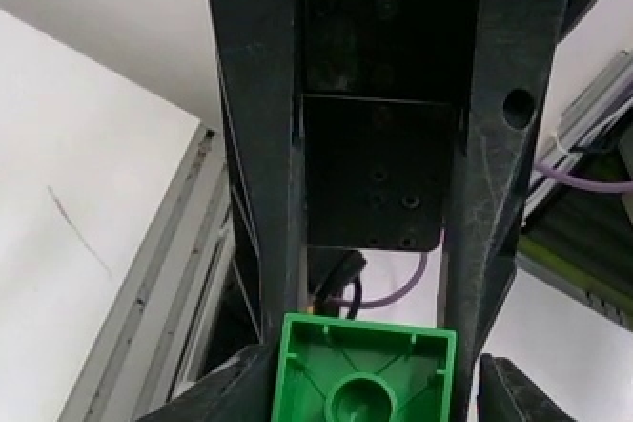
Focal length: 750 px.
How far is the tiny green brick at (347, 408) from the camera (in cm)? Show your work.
Physical size ≈ 3.1 cm
Endpoints: (275, 400), (448, 419)
Size in pixels = √((448 − 275)² + (419 − 400)²) = 174 px
Depth = focal length × physical size ÷ size in pixels = 750 × 3.1 ÷ 174 = 13.4 cm
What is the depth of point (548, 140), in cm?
85.2
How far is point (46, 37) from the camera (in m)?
0.742
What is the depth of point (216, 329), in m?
0.606
